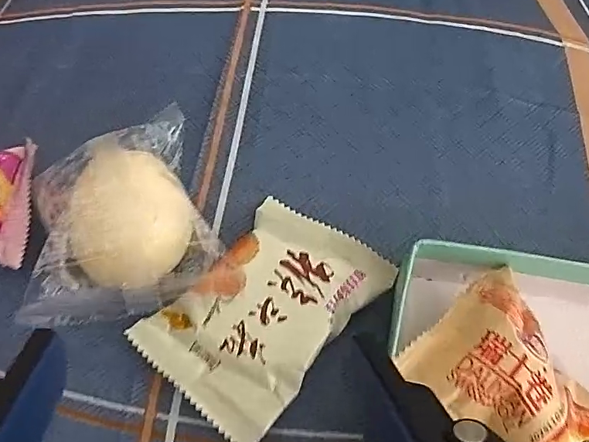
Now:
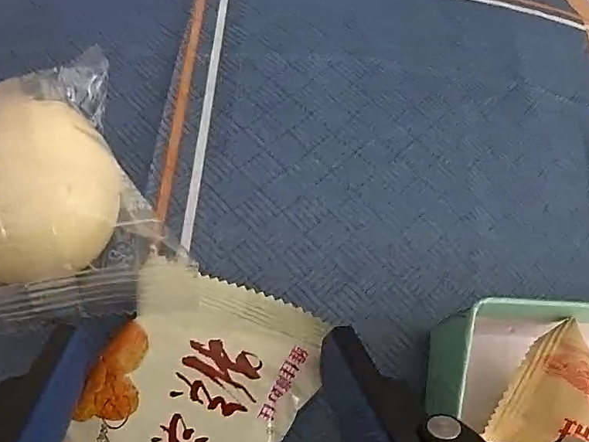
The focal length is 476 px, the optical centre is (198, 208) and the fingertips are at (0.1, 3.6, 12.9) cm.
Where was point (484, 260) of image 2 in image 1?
[445, 224]
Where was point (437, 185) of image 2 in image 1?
[412, 168]
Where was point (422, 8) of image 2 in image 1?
[414, 36]
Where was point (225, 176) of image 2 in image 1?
[252, 161]
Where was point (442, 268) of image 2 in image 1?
[411, 227]
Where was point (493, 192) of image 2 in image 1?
[457, 174]
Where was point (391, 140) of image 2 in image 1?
[379, 136]
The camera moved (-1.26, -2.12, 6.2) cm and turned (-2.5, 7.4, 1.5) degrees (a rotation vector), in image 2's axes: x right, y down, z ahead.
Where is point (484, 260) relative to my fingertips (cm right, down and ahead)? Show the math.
Same point in image 1: (445, 224)
Lens distortion: large, but it has little effect on this depth
With the camera's turn undone = (445, 224) rotated by (2.5, -7.4, -1.5) degrees = (371, 198)
Shift in x = 371 − 484 = -113 px
Pixels from centre = 371 − 198 = 173 px
Depth = (focal length × move right − pixels from centre × move ahead) / shift = (476 × (-1.26) − 173 × 6.2) / (-113) = (-599.76 − 1072.6) / (-113) = -1672.36 / (-113) = 14.8 cm
Right of the camera ≈ 10.3 cm
Down from the camera ≈ 1.9 cm
From the fingertips = (right, down, depth) − fingertips = (10.3, 1.9, 14.8) − (0.1, 3.6, 12.9) = (10.2, -1.7, 1.9) cm
Would closing now pinch that exact spot? no
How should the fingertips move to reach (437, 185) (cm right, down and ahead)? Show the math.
Same point in image 1: (412, 168)
Lens distortion: large, but it has little effect on this depth
With the camera's turn undone = (412, 168) rotated by (2.5, -7.4, -1.5) degrees = (341, 145)
Shift in x = 341 − 437 = -96 px
Pixels from centre = 341 − 198 = 143 px
Depth = (focal length × move right − pixels from centre × move ahead) / shift = (476 × (-1.26) − 143 × 6.2) / (-96) = (-599.76 − 886.6) / (-96) = -1486.36 / (-96) = 15.5 cm
Right of the camera ≈ 8.6 cm
Down from the camera ≈ -0.9 cm
From the fingertips = (right, down, depth) − fingertips = (8.6, -0.9, 15.5) − (0.1, 3.6, 12.9) = (8.5, -4.5, 2.6) cm
Would closing now pinch that exact spot? no
